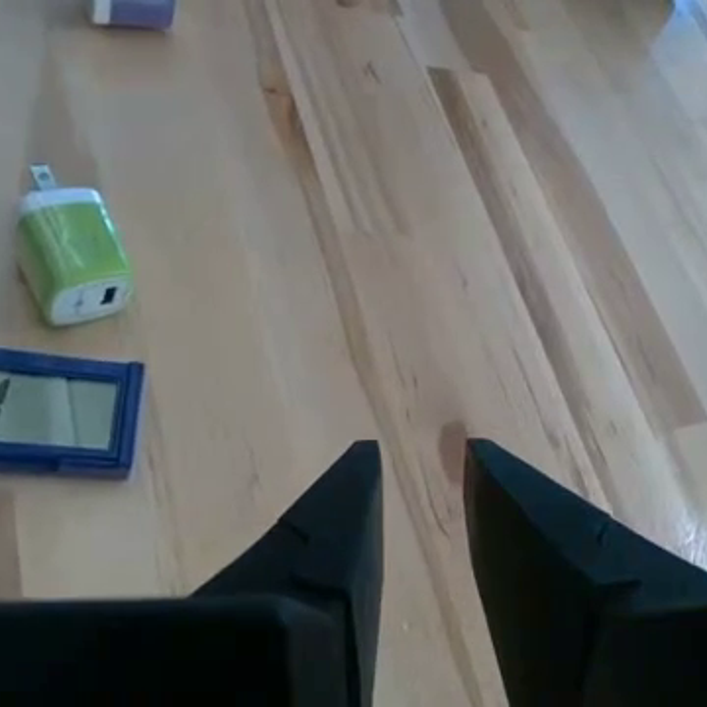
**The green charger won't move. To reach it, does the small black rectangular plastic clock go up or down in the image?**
Up

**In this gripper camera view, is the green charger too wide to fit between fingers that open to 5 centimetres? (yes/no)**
No

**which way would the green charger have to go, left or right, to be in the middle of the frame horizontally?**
Right

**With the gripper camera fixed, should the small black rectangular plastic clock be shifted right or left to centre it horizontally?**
Right

